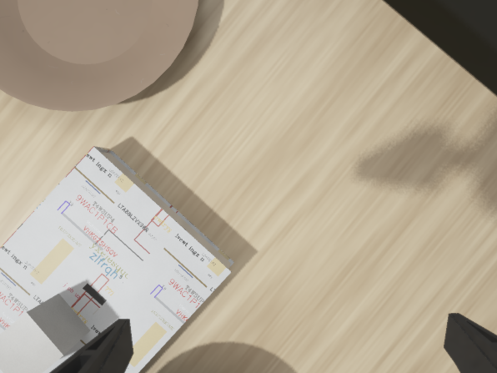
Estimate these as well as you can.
Query: Homework: given the wrist camera view, must the robot's hand move up or down to point directly at the plate seen at (x=90, y=39)?
Result: up
Query: which way to nudge the arm for the plate seen at (x=90, y=39), left or right
Result: left
Query: How far are the tips of the gripper jaws from the block seen at (x=39, y=340)?
Result: 16.7 cm
Query: Does the book seen at (x=110, y=258) lie closer than 21 cm to the tips of the claw?
Result: yep
Query: How far apart sideways are the gripper tips and the spot at pixel (x=249, y=164), and in what direction?
Result: left 1.5 cm
Query: Tell the distance of the fingers tips to the spot at pixel (x=251, y=235).
Result: 15.1 cm
Query: Aligning with the spot at pixel (x=423, y=35). Lateral correction? Vertical correction?
Result: right 11.0 cm / up 10.7 cm
